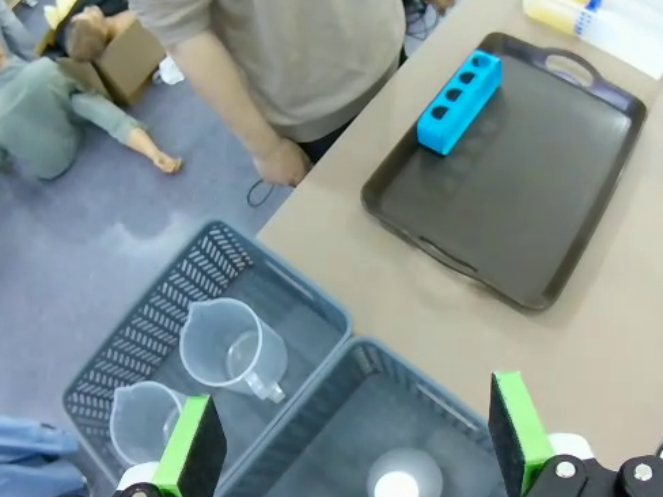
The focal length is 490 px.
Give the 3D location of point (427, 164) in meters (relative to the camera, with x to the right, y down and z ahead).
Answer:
(0.135, -0.118, 0.681)

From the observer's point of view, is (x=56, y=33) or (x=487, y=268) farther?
(x=56, y=33)

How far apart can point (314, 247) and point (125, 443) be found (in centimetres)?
34.9

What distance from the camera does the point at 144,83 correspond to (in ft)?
7.359

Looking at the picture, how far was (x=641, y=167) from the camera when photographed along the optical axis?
0.614 metres

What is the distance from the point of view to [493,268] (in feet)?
1.972

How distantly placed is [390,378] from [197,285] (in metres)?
0.264

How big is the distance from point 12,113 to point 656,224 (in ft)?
7.163

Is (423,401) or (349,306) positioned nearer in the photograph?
(423,401)

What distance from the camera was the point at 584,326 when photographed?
21.63 inches

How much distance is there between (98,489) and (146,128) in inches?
60.99

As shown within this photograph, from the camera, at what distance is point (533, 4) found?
0.732 meters

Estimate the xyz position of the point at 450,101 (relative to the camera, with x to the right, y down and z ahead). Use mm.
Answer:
(164, -202, 645)

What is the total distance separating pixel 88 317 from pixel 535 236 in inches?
67.31

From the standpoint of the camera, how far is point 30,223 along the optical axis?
2.075 meters

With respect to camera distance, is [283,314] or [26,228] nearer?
[283,314]

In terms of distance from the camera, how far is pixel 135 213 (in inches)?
75.68

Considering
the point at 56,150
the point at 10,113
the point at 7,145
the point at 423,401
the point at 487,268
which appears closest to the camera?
the point at 423,401

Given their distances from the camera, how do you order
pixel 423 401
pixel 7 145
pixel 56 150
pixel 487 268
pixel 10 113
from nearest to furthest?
pixel 423 401 → pixel 487 268 → pixel 10 113 → pixel 7 145 → pixel 56 150

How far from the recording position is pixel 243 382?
0.505 meters

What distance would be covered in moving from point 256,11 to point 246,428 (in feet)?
1.771

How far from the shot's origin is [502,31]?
2.499 ft

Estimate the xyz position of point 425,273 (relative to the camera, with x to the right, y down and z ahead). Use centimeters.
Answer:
(12.0, 3.2, 61.9)
